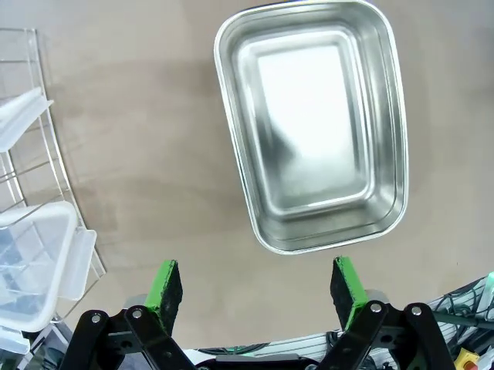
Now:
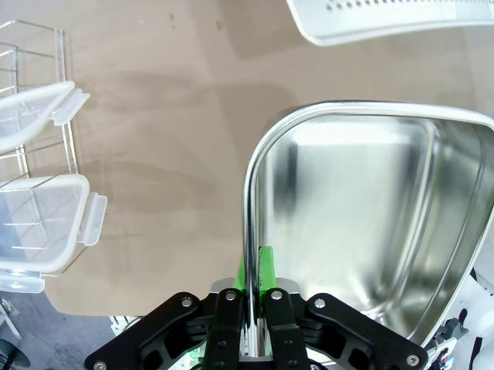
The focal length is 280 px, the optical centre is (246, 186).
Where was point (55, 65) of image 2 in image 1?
[28, 70]
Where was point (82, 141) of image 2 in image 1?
[71, 157]
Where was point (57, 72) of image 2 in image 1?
[32, 78]
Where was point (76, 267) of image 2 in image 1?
[90, 299]
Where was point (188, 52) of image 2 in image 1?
[185, 23]
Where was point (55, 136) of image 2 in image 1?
[43, 155]
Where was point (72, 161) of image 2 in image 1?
[65, 183]
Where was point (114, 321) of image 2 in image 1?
hidden
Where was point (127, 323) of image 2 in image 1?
hidden
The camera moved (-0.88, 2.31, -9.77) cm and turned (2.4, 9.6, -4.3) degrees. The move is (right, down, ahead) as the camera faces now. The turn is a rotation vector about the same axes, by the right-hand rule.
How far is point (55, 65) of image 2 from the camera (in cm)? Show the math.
Match in image 1: (28, 70)
Lens distortion: too large to triangulate
Depth ~ 28.3 cm
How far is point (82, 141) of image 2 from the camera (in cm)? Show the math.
Match in image 1: (71, 157)
Lens distortion: too large to triangulate
Depth ~ 32.0 cm
